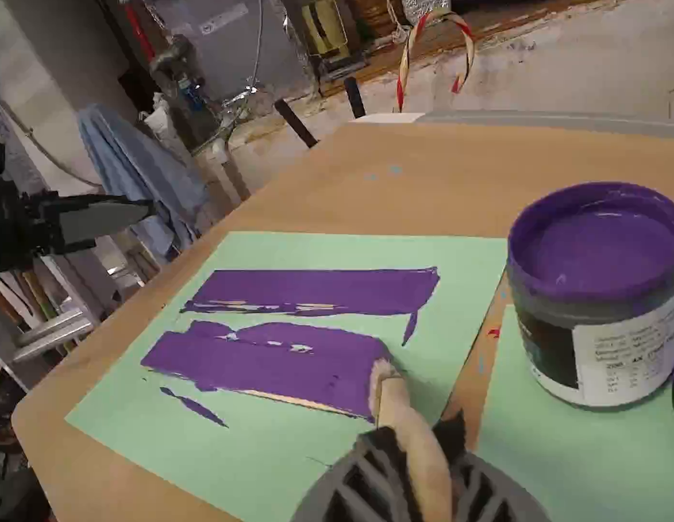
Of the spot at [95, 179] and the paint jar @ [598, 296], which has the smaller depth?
paint jar @ [598, 296]

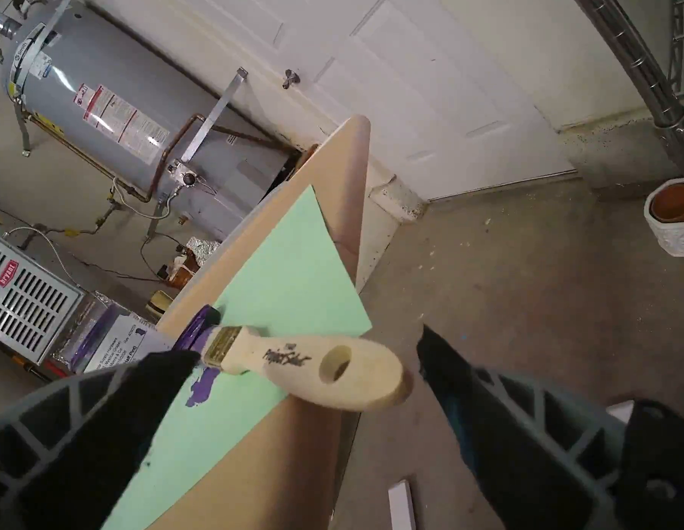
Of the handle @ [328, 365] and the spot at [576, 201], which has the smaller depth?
handle @ [328, 365]

